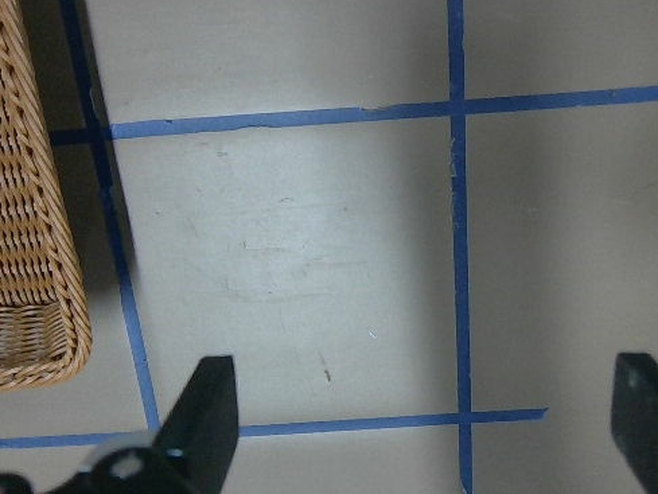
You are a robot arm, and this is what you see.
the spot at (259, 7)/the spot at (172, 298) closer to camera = the spot at (259, 7)
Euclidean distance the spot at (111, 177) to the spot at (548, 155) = 29.0 centimeters
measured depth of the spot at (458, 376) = 46.6 centimeters
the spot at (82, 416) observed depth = 49.9 centimeters
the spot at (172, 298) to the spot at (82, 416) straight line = 12.6 centimeters
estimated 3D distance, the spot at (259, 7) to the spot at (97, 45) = 10.4 centimeters
